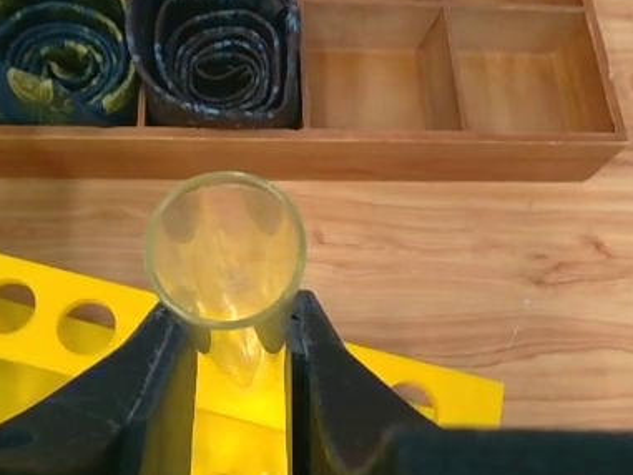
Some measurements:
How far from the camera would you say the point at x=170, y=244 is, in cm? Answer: 11.7 centimeters
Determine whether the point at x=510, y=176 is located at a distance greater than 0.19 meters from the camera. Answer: yes
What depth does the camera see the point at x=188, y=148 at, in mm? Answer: 360 millimeters
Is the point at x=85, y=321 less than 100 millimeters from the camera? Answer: no
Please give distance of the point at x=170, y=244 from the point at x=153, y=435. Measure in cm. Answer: 3.3 centimeters
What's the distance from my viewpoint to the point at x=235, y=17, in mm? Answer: 383 millimeters
